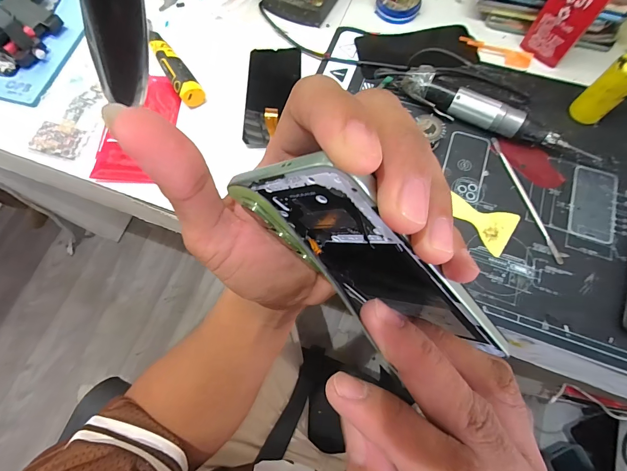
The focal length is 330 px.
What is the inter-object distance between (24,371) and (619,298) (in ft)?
4.893

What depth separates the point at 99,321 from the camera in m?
1.132

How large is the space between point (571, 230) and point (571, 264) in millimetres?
38

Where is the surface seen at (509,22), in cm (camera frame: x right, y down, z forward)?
(26.6, -28.8, 44.9)

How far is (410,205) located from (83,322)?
1.350 meters

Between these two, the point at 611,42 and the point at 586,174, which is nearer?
the point at 586,174

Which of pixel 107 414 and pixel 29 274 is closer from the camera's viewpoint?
pixel 107 414

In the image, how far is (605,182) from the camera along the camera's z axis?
37.4 cm

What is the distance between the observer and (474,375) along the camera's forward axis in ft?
0.437

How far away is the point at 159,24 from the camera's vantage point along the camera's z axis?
47.4 centimetres

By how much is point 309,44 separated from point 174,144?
411mm

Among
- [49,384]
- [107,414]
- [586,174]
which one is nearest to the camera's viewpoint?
[107,414]

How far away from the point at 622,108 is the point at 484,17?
20.6cm

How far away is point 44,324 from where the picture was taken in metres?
1.119

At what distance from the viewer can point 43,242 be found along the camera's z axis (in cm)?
121.5

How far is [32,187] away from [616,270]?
1.128 meters

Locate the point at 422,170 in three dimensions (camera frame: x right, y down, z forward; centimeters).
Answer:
(3.3, -2.0, 10.1)

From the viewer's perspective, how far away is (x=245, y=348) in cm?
23.3

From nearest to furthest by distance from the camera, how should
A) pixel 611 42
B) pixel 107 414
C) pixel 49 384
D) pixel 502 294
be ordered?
pixel 107 414
pixel 502 294
pixel 611 42
pixel 49 384

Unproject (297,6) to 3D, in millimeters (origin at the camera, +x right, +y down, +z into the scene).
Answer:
(-22, -313, 452)

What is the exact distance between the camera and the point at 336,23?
0.470m

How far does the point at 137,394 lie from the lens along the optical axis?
0.903 feet

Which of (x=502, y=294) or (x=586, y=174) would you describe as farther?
(x=586, y=174)
